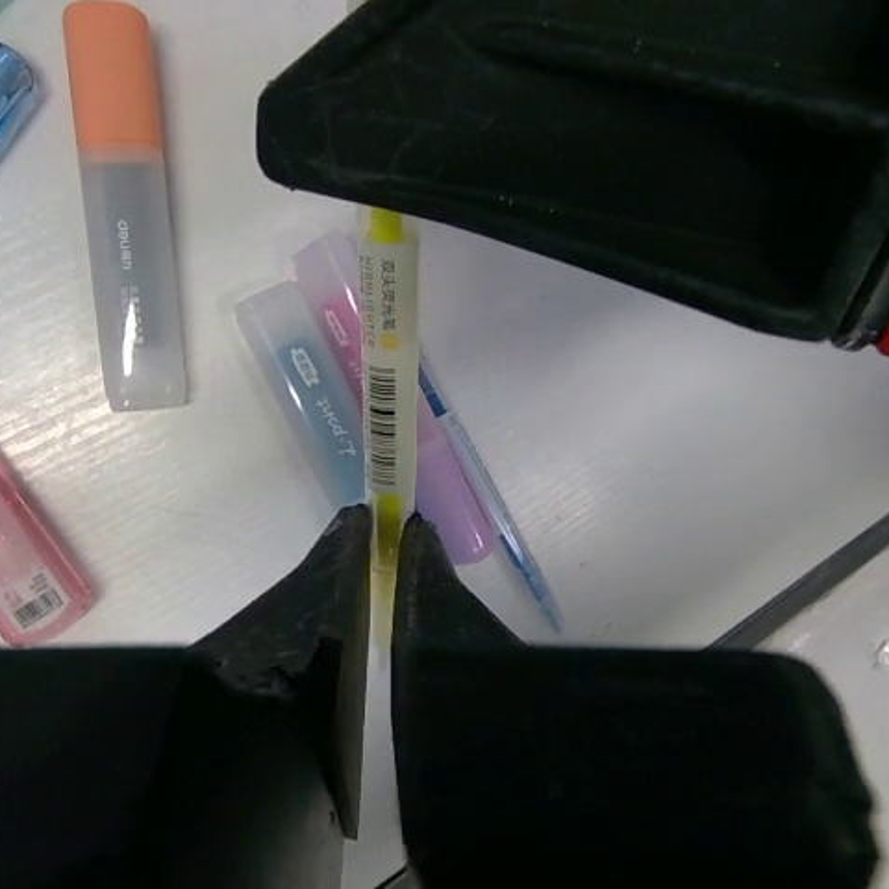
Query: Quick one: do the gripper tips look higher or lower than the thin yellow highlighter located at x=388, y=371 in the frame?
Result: Lower.
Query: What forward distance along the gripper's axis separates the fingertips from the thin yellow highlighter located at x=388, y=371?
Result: Approx. 1.0 centimeters.
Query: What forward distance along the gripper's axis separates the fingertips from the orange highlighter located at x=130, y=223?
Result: Approx. 10.3 centimeters.
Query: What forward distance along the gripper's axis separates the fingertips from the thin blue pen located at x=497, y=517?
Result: Approx. 6.7 centimeters.
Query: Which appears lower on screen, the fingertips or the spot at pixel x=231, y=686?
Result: The spot at pixel x=231, y=686.
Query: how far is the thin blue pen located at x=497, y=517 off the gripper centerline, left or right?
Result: 3.5 centimeters right.
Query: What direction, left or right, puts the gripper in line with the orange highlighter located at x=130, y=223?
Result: Left.
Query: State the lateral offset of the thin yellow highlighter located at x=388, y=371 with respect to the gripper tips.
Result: 0.1 centimeters right.
